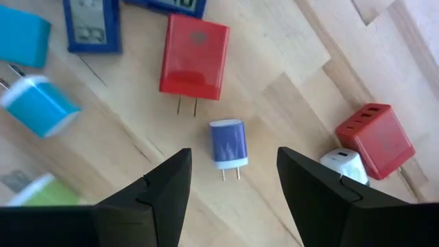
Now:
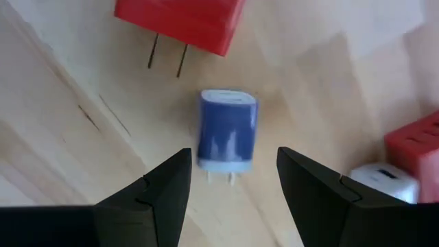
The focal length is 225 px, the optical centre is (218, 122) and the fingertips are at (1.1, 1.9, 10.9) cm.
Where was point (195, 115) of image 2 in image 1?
[207, 137]
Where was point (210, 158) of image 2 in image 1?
[221, 160]
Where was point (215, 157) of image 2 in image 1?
[224, 159]
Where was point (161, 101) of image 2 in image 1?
[186, 133]
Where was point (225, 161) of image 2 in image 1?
[230, 160]
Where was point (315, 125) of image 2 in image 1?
[286, 131]
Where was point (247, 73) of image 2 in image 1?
[234, 107]
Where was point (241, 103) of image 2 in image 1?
[233, 123]
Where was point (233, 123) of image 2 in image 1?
[231, 136]
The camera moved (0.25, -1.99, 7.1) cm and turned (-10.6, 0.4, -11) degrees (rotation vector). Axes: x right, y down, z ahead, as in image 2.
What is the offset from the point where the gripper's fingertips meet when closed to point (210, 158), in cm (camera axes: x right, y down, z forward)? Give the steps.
In image 1: (221, 160)
Lens distortion: small
With the camera's turn undone = (221, 160) rotated by (10.6, -0.4, 11) degrees = (216, 118)
Parallax in y = 118 - 158 = -40 px
Pixels from centre = 118 - 122 = -4 px
Depth = (focal length × move down - pixels from centre × move ahead) / parallax = (225 × (-1.99) - (-4) × 7.1) / (-40) = (-447.75 - (-28.4)) / (-40) = -419.35 / (-40) = 10.5 cm
Right of the camera = (x - centre x) × depth / focal length = (210 - 218) × 10.5 / 225 = -0.4 cm
Down from the camera = (y - centre y) × depth / focal length = (158 - 122) × 10.5 / 225 = 1.7 cm
From the fingertips = (right, down, depth) - fingertips = (-0.4, 1.7, 10.5) - (1.1, 1.9, 10.9) = (-1.5, -0.2, -0.4) cm
Would closing now pinch that exact spot? yes
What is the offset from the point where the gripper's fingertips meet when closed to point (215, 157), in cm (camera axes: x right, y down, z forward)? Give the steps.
In image 1: (224, 159)
Lens distortion: small
With the camera's turn undone = (224, 159) rotated by (10.6, -0.4, 11) degrees = (219, 118)
Parallax in y = 118 - 157 = -39 px
Pixels from centre = 118 - 122 = -4 px
Depth = (focal length × move down - pixels from centre × move ahead) / parallax = (225 × (-1.99) - (-4) × 7.1) / (-39) = (-447.75 - (-28.4)) / (-39) = -419.35 / (-39) = 10.8 cm
Right of the camera = (x - centre x) × depth / focal length = (215 - 218) × 10.8 / 225 = -0.1 cm
Down from the camera = (y - centre y) × depth / focal length = (157 - 122) × 10.8 / 225 = 1.7 cm
From the fingertips = (right, down, depth) - fingertips = (-0.1, 1.7, 10.8) - (1.1, 1.9, 10.9) = (-1.2, -0.2, -0.1) cm
Would closing now pinch that exact spot? yes
